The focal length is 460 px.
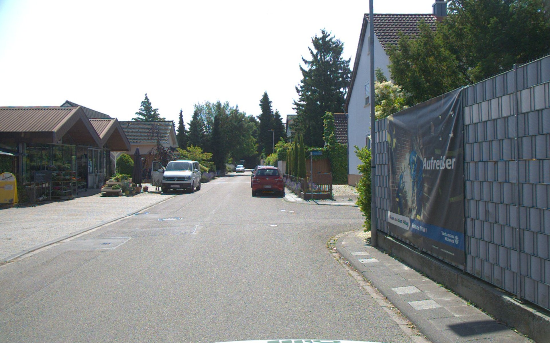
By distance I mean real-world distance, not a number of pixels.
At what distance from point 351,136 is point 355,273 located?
79.4ft

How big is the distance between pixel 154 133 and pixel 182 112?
2462 centimetres

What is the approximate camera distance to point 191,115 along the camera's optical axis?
74.7m

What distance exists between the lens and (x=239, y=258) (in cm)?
776

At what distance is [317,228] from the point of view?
37.7ft

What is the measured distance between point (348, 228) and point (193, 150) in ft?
150

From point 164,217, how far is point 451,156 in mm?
11320

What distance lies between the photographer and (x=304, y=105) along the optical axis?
60.7 metres

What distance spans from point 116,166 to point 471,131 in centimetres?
3604

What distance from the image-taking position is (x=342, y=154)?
3601 cm

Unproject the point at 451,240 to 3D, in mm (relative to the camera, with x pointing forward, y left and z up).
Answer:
(5806, -2162, -859)

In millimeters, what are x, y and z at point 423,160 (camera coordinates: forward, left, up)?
(6550, -2045, 117)

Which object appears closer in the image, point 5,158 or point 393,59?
point 393,59

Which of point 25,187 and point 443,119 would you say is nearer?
point 443,119

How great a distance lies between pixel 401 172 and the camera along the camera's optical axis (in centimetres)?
760

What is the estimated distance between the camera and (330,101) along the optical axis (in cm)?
6214

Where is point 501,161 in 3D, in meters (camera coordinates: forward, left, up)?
(4.61, -2.21, 0.07)

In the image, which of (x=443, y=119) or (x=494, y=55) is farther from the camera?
(x=494, y=55)

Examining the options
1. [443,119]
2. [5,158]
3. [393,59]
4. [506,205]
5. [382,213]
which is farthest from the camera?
[5,158]

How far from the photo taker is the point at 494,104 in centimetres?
474

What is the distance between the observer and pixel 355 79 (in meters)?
29.0

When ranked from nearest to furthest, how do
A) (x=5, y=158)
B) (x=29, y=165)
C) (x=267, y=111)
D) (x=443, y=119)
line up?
(x=443, y=119), (x=5, y=158), (x=29, y=165), (x=267, y=111)

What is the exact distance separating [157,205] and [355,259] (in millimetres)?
13778
